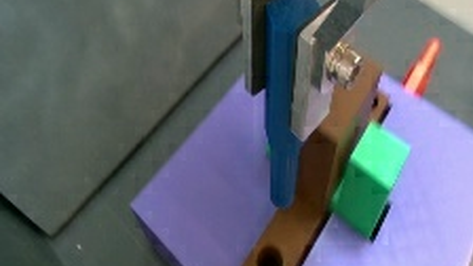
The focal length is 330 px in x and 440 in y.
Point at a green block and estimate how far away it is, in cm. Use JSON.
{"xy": [376, 163], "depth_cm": 21.6}
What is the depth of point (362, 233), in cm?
25.3
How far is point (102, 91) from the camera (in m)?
0.334
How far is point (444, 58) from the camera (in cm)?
42.0
